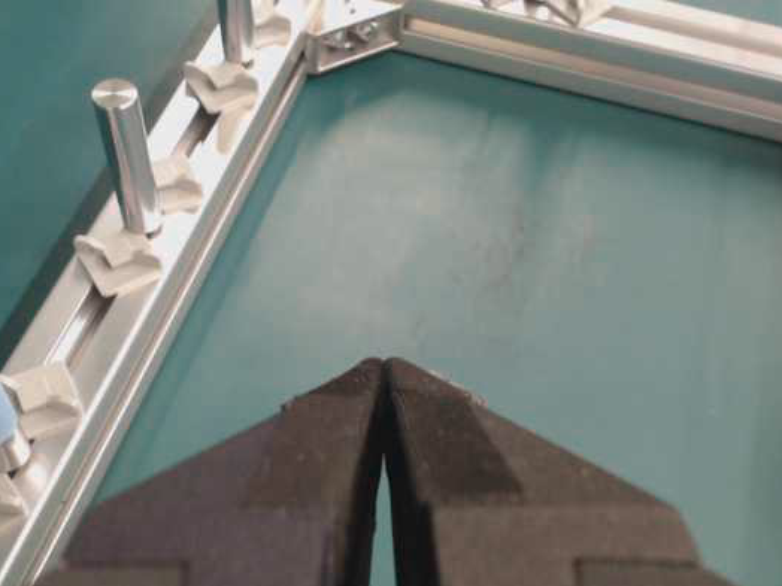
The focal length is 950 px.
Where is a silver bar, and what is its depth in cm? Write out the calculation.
Position in the image: (115, 97)
Edges: (107, 161), (147, 151)
Span in the image = √((147 − 107)² + (161 − 151)²) = 41 px
True span ≈ 1.1 cm
Depth = focal length × true span / span in the image = 950 × 1.1 / 41 = 25.5 cm
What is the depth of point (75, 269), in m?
0.274
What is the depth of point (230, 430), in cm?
28.0
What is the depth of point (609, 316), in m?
0.310
